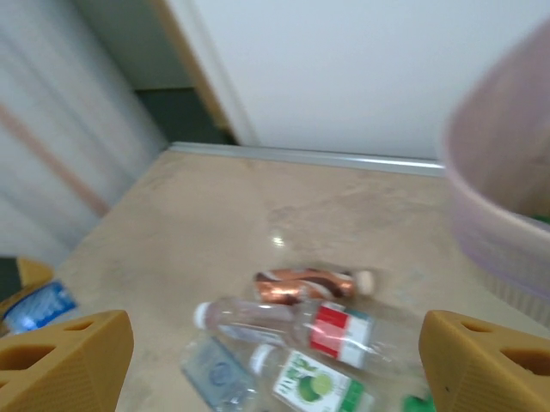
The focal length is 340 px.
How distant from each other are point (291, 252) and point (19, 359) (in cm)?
51.2

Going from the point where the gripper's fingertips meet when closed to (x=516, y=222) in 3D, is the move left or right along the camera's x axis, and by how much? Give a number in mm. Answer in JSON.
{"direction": "right", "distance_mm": 116}

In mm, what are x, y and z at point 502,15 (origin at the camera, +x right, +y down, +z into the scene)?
(305, -250, 446)

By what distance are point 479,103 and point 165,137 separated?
90.8 centimetres

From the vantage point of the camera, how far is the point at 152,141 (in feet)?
3.26

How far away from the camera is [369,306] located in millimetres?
466

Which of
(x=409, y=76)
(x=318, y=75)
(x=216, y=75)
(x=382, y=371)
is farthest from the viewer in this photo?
(x=216, y=75)

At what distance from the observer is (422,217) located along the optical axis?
0.53 meters

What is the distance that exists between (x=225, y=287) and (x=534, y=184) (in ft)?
1.47

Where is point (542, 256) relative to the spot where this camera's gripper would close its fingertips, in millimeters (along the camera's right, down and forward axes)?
(128, -9, 66)

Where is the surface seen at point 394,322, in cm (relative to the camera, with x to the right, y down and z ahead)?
(15.9, 15.5, 44.0)

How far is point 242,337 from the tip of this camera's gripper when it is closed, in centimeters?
40.1

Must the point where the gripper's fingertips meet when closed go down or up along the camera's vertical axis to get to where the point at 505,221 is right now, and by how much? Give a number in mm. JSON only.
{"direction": "up", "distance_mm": 25}

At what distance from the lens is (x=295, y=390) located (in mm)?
388

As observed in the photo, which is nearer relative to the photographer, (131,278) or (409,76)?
(409,76)

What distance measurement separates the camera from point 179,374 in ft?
1.62

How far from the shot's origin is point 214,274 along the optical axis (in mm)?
601

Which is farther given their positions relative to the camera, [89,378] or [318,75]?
[318,75]

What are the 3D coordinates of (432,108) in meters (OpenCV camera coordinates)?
(0.282, -0.169, 0.595)

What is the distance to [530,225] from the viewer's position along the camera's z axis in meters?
0.16

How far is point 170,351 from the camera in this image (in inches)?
20.69

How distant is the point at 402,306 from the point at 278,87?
0.51 meters

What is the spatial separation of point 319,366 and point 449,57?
48.6cm

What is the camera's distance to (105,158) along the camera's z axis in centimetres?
89.7

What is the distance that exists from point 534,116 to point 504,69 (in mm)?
84

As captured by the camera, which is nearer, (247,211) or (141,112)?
(247,211)

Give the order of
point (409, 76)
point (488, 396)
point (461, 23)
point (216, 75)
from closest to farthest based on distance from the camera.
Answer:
point (488, 396), point (461, 23), point (409, 76), point (216, 75)
